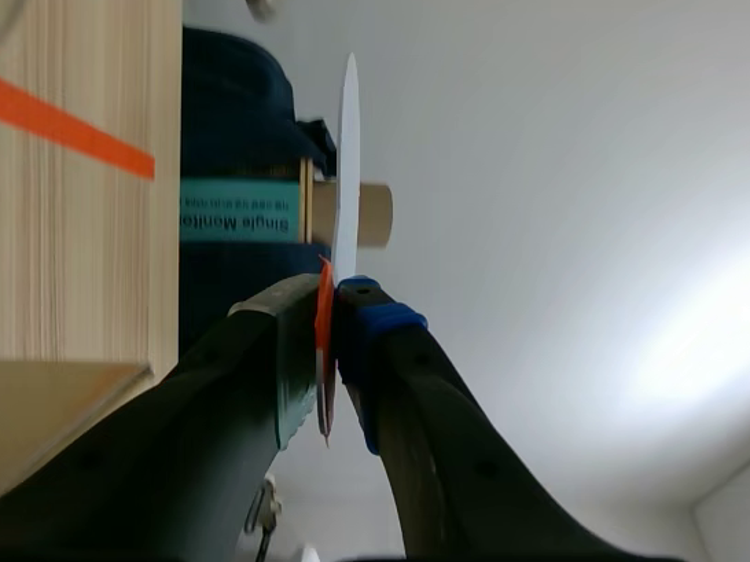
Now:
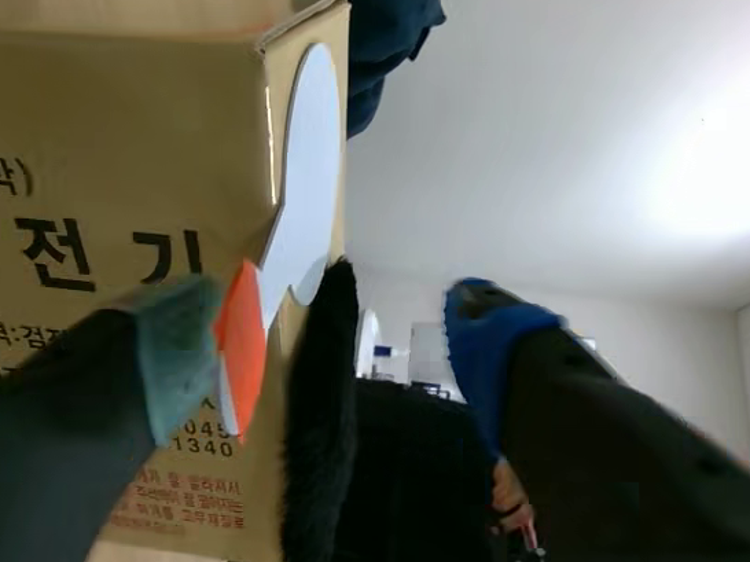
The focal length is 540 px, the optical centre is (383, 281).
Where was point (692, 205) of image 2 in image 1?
[619, 404]
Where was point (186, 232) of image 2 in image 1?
out of view
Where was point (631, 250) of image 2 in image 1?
[573, 453]
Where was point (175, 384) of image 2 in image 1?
on the gripper
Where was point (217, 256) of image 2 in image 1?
out of view
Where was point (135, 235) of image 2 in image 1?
out of view
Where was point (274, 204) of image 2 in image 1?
out of view
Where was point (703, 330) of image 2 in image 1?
[665, 529]
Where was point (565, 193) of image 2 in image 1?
[497, 403]
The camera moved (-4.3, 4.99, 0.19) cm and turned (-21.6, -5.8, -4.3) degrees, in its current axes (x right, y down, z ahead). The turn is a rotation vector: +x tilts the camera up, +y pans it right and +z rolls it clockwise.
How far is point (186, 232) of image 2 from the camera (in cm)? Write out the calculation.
Match in image 1: out of view, so can't triangulate
Depth by eye ≈ 11.6 cm
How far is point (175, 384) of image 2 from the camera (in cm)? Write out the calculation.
Match in image 1: it moves with the camera, so can't triangulate
Depth by eye ≈ 9.6 cm
